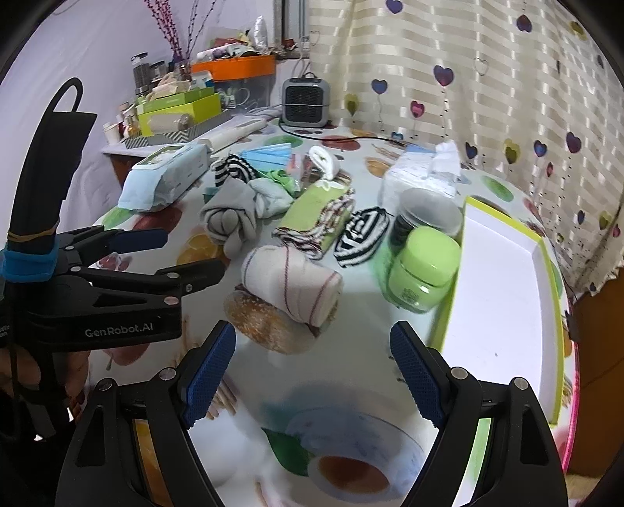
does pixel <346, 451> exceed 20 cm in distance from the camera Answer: No.
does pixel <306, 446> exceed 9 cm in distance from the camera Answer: Yes.
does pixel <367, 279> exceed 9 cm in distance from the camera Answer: Yes.
